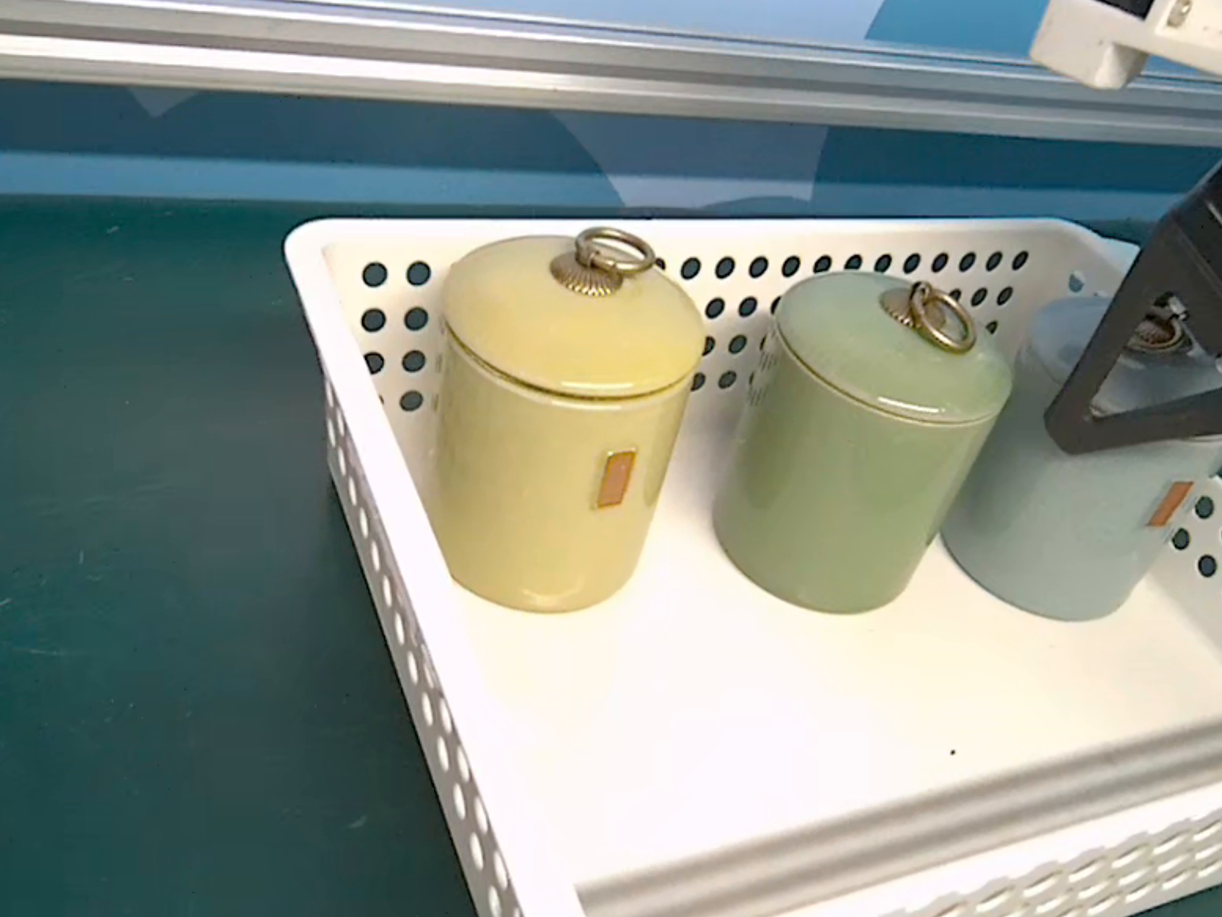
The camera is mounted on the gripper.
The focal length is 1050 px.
Estimate the green canister at (884, 387)'s real width, not how big it looks in the image. (in m) Tell me briefly.

A grasp on the green canister at (884, 387) requires a jaw opening of about 0.073 m.

I'm curious how wide the yellow canister at (570, 321) is. (in m) Tell me briefly.

The real-world width of the yellow canister at (570, 321) is close to 0.071 m.

Range to the green canister at (884, 387)? (in m) Tell me briefly.

The range from the camera to the green canister at (884, 387) is 0.315 m.

